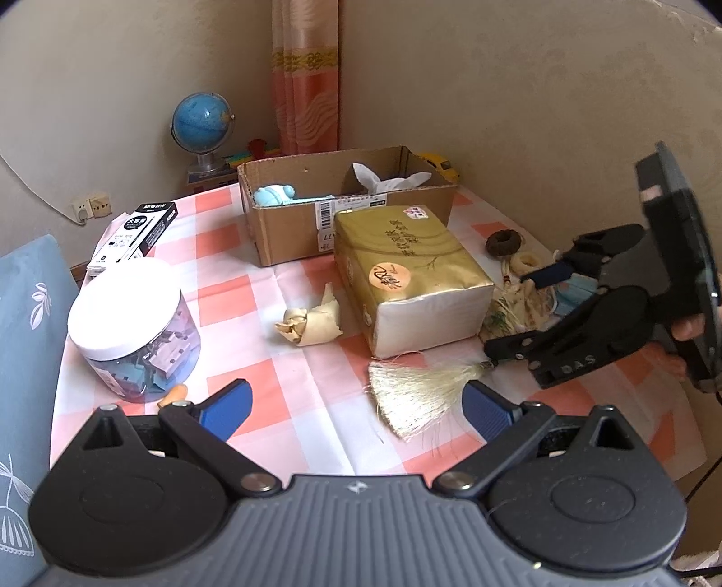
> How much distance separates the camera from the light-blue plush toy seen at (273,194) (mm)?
Roughly 360 mm.
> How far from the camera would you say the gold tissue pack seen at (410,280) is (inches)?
Roughly 9.5 in.
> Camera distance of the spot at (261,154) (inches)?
Roughly 43.8 in.
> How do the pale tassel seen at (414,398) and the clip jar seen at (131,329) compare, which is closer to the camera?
The clip jar.
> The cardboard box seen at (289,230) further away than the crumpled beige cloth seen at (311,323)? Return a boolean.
True
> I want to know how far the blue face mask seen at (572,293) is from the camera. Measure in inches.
Roughly 11.1 in.
